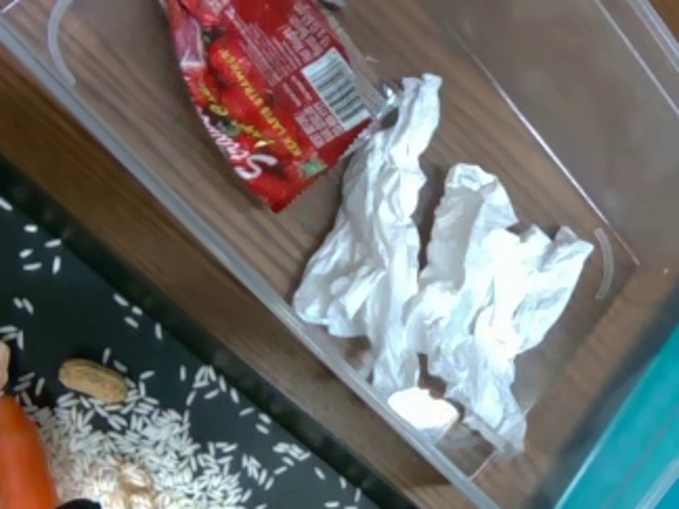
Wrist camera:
Report the point-to-point distance between the surface at (235, 264) and the surface at (631, 51). Use a full sentence.
Answer:
A straight line from the surface at (235, 264) to the surface at (631, 51) would be 18.4 cm long.
How far apart, point to point, are the surface at (231, 7) and the surface at (162, 133)? Use a full sentence.
Answer:
The real-world distance between the surface at (231, 7) and the surface at (162, 133) is approximately 5.9 cm.
So how far away from us is the surface at (231, 7) in this picture? Use a full sentence.
Answer:
The distance between the camera and the surface at (231, 7) comes out to 29.2 cm.
Where along the depth axis is the surface at (642, 65), counting from the camera? Use a full sentence.
Answer:
The scene depth at the surface at (642, 65) is 27.1 cm.
The surface at (206, 380) from the surface at (612, 24), distance? Use a full sentence.
Answer:
The distance of the surface at (206, 380) from the surface at (612, 24) is about 22.4 cm.
Let me know the depth of the surface at (612, 24). Use a full sentence.
Answer:
In camera coordinates, the surface at (612, 24) has a depth of 26.7 cm.
